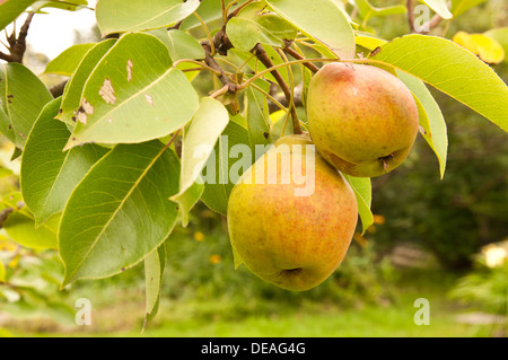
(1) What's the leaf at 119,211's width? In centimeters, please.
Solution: Maybe 5.0 centimeters.
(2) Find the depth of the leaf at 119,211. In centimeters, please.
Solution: Depth: 37.9 centimeters.
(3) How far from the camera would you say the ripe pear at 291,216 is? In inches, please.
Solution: The camera is 15.4 inches from the ripe pear at 291,216.
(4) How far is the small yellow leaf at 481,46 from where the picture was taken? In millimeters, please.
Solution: It's 695 millimeters away.
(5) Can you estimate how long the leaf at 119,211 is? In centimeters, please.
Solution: Somewhere around 8.5 centimeters.
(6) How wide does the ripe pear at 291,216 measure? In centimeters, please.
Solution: About 6.9 centimeters, judging by the image.
